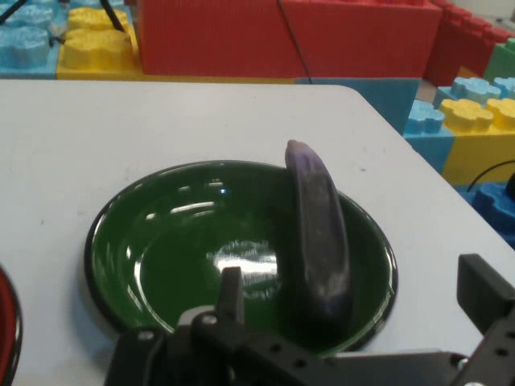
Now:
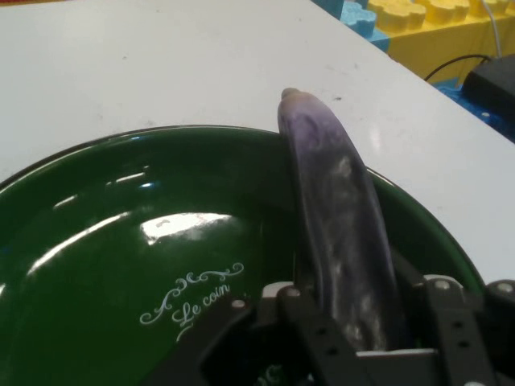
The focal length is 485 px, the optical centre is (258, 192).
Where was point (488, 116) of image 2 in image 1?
out of view
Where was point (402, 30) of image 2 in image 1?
[468, 131]
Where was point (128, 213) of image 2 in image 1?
[212, 202]
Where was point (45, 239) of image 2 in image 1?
[165, 206]
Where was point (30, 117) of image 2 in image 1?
[164, 146]
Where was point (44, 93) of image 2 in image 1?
[174, 134]
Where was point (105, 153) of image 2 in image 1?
[204, 168]
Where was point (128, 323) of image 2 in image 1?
[199, 254]
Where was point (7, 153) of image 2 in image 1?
[149, 163]
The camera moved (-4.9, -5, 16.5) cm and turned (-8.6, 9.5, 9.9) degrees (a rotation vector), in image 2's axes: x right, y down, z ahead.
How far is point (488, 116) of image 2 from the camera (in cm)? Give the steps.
Match in image 1: out of view, so can't triangulate
Depth ≈ 77.9 cm
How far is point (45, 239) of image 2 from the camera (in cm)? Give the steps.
Match in image 1: (165, 206)
Lens distortion: small
Corrected for the turn = (165, 206) rotated by (8.6, -9.5, -9.9) degrees = (75, 156)
Parallax in y = 156 - 239 = -83 px
Pixels from centre = 156 - 192 = -36 px
Depth = (focal length * move down - pixels from centre * move ahead) / parallax = (485 * (-5) - (-36) * 16.5) / (-83) = (-2425 - (-594)) / (-83) = -1831 / (-83) = 22.1 cm
